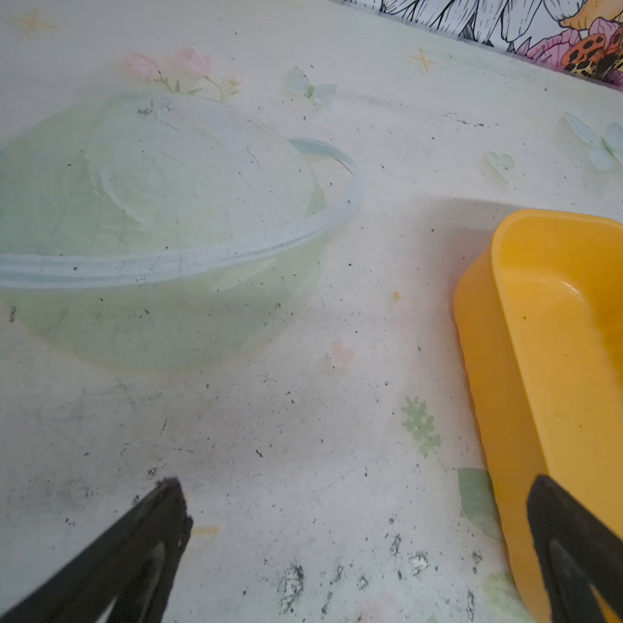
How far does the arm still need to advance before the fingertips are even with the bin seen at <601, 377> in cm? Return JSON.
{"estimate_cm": 16.6}
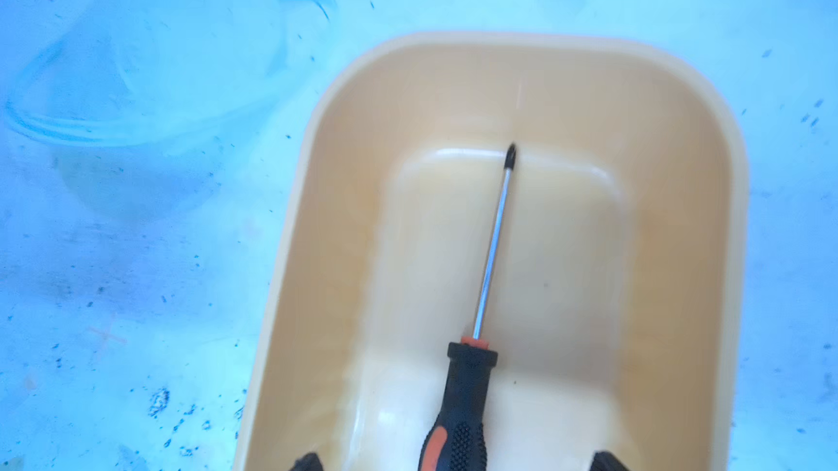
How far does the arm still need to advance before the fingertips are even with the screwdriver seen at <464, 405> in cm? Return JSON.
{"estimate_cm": 5.4}
